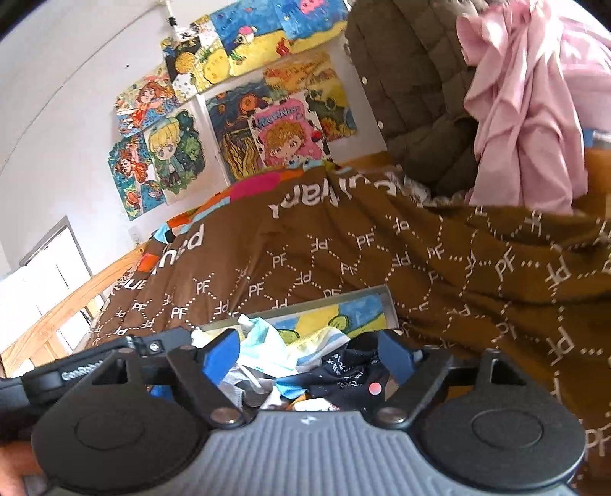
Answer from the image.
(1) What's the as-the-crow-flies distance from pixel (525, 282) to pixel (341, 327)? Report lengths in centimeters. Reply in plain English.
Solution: The vector from pixel (525, 282) to pixel (341, 327) has a length of 26 cm.
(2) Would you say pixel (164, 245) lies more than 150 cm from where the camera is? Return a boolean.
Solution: false
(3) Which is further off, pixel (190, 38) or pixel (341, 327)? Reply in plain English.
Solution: As for pixel (190, 38) and pixel (341, 327), the farther away is pixel (190, 38).
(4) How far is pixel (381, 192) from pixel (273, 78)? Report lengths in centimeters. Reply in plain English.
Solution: Measured point to point, pixel (381, 192) and pixel (273, 78) are 73 cm apart.
